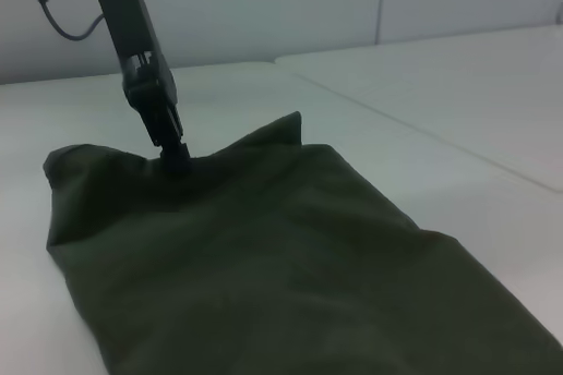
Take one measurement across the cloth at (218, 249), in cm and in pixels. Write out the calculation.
True size ≈ 26.6 cm
Edges: (47, 249), (465, 249)
Apparent size = 465 − 47 = 418 px
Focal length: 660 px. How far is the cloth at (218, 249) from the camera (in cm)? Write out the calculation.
Depth = focal length × true size ÷ apparent size = 660 × 26.6 ÷ 418 = 42.0 cm
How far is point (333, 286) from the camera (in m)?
0.400
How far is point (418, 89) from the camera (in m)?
0.797
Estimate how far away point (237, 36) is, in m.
0.908
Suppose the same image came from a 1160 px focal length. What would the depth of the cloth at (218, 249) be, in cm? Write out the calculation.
Depth = focal length × true size ÷ apparent size = 1160 × 26.6 ÷ 418 = 73.8 cm
